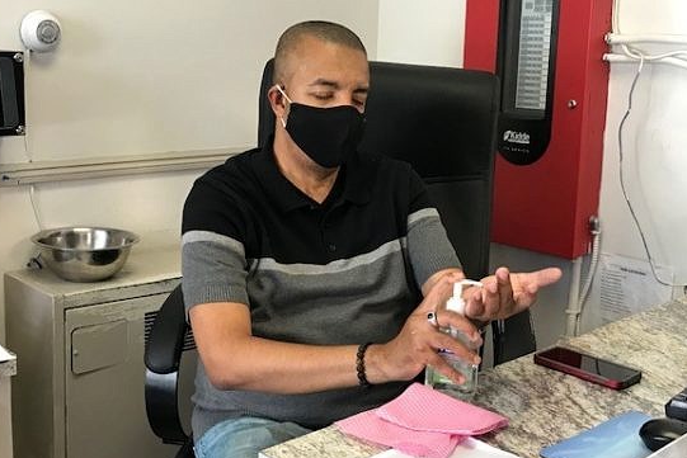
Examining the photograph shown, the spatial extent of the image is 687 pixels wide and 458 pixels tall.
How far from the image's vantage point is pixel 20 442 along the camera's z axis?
7.59ft

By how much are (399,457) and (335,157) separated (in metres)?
0.69

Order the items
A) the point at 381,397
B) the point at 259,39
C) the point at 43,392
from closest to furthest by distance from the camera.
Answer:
the point at 381,397 → the point at 43,392 → the point at 259,39

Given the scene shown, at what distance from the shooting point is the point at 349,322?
162 cm

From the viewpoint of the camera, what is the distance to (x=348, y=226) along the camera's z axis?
168 centimetres

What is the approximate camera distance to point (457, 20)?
9.01ft

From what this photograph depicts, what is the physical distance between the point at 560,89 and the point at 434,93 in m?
0.55

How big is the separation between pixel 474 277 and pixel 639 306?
2.18 feet

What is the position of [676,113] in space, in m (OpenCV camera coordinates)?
(0.82, -0.29, 2.28)

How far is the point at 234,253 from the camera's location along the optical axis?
60.5 inches

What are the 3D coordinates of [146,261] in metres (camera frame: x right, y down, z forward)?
(-0.52, 0.09, 2.45)

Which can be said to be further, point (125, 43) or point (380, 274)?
point (125, 43)

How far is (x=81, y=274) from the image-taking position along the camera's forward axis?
219cm

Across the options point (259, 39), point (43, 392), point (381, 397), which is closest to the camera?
point (381, 397)

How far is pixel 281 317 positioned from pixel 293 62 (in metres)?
0.46

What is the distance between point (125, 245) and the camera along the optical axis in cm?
223

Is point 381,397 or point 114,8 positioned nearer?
point 381,397

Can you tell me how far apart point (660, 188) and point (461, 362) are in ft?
4.25

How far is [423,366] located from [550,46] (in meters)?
1.36

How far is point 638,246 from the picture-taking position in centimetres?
240

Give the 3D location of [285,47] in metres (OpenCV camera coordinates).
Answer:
(-0.11, -0.33, 1.69)

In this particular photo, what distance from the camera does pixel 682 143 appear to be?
228cm
